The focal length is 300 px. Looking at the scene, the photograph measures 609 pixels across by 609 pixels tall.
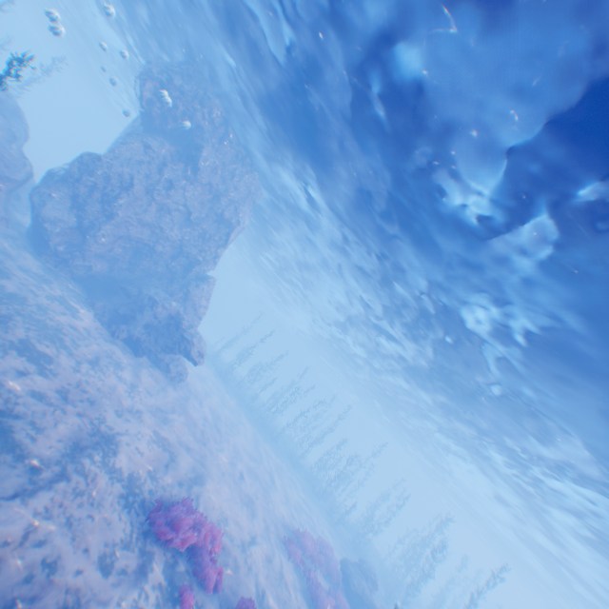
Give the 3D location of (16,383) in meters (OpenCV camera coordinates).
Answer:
(-7.23, 1.97, 7.64)

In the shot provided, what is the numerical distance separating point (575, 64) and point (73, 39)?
54.8 metres

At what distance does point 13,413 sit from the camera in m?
6.91

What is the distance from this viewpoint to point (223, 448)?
16.9 metres

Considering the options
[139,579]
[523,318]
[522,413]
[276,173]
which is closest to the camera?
[139,579]

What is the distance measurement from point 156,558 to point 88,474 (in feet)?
8.43

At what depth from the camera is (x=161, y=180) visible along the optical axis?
1694 cm

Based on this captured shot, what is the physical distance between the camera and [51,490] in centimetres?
627

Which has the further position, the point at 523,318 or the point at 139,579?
the point at 523,318

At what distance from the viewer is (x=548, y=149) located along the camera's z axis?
688 cm

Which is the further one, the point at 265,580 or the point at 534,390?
the point at 534,390

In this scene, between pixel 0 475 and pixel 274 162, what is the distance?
679 inches

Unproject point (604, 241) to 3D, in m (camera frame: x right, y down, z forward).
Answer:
(7.14, -1.51, 7.25)

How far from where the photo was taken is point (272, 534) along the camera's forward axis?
14.0m

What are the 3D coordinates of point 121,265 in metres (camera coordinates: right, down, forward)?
(-10.79, -2.27, 17.94)

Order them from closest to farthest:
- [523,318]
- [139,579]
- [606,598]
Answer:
[139,579] → [523,318] → [606,598]

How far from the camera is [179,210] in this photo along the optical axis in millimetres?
18250

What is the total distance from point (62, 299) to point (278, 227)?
628 inches

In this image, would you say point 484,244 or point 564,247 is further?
point 484,244

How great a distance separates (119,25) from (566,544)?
168ft

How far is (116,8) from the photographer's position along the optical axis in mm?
20688

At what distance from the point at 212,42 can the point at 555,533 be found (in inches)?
1535

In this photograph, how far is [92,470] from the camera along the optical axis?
7.59 m
